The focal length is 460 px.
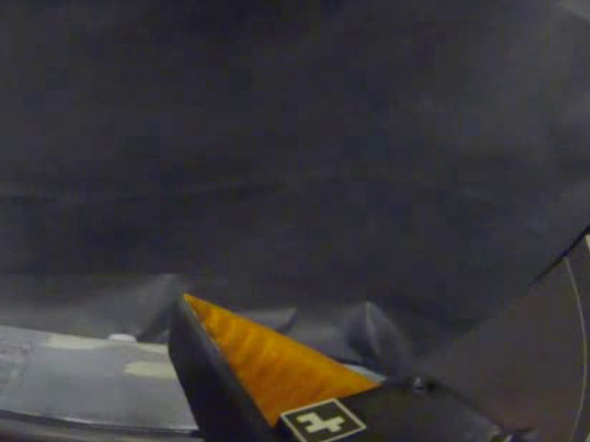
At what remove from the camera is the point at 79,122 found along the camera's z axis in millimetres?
329

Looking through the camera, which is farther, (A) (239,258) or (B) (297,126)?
(A) (239,258)

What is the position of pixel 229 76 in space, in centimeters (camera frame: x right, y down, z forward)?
(-4.6, -12.5, 33.5)

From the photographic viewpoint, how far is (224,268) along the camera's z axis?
0.561 metres

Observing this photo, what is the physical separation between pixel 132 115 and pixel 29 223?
0.639 ft

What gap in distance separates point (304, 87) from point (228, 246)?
0.770 ft

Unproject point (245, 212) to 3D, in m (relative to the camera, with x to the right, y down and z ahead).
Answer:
(-0.052, -0.011, 0.478)

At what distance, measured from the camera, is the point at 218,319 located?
0.498 ft

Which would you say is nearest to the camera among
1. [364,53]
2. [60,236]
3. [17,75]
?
[17,75]

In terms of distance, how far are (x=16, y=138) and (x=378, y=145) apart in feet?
1.116

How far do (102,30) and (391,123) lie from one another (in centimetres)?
28.3

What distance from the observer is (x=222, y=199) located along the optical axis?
0.454 metres

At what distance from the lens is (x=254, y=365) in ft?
0.411

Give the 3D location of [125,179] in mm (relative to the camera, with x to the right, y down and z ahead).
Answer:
(-154, -43, 397)

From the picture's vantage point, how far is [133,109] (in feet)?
1.098

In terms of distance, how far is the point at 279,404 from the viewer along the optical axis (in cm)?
10.6

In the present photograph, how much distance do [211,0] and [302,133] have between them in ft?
0.544

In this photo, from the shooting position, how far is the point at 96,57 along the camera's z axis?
0.284 meters

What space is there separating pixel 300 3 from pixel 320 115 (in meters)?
0.120

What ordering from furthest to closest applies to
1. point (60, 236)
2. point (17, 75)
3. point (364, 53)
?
point (60, 236), point (364, 53), point (17, 75)

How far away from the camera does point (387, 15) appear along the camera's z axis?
0.333 metres

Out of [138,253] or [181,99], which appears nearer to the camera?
[181,99]

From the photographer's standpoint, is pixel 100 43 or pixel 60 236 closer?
pixel 100 43
